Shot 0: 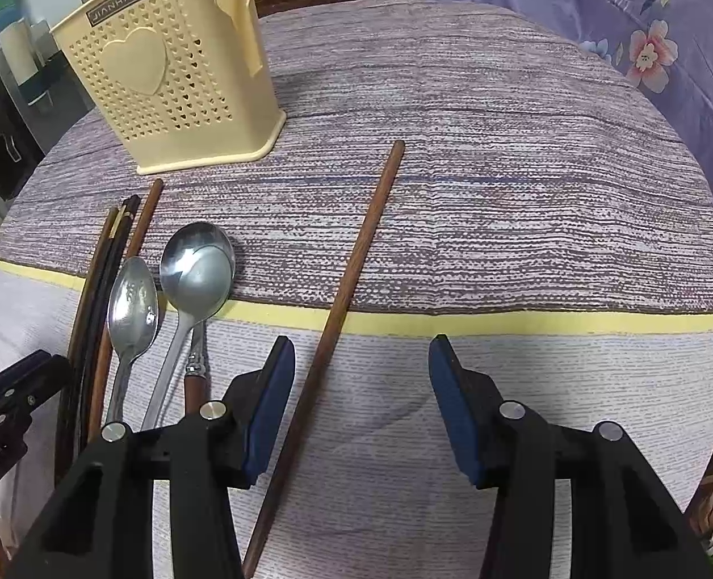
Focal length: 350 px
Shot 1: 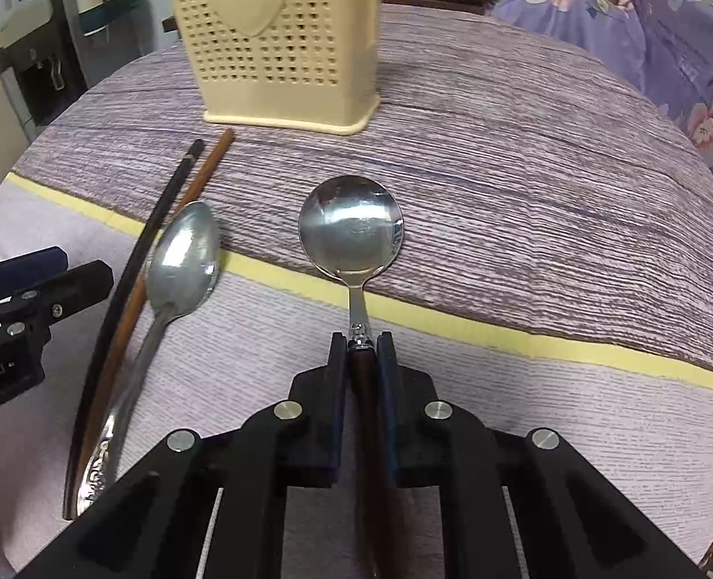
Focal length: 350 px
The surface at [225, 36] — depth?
Approximately 168 millimetres.
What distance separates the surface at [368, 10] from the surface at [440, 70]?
Approximately 144 millimetres.
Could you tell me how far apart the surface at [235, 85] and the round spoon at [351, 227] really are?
Approximately 156 millimetres.
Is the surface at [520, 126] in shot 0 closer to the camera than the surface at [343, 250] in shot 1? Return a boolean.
False
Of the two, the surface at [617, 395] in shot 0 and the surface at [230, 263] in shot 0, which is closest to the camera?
The surface at [617, 395] in shot 0.
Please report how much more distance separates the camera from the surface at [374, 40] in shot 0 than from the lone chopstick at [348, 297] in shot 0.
Approximately 157 millimetres.
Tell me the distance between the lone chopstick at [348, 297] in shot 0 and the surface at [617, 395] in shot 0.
Approximately 130 millimetres.
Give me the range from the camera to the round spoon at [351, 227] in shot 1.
Approximately 135 millimetres.
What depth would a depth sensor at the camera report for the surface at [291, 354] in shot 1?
Approximately 133 millimetres.
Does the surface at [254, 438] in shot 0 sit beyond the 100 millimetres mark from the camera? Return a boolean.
False
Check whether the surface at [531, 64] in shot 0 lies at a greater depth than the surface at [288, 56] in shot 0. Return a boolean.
False
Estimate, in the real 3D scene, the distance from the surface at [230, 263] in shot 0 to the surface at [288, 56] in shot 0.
Approximately 296 millimetres.
